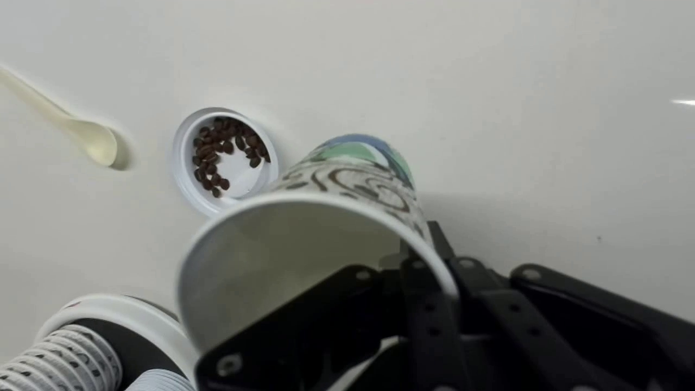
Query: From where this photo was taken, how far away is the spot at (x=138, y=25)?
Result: 31.9 cm
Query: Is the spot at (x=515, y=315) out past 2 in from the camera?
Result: yes
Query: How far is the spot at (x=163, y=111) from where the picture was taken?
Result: 33.5 cm
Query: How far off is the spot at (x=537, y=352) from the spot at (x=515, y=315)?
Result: 1.4 cm
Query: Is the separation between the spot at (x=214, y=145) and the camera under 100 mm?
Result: no
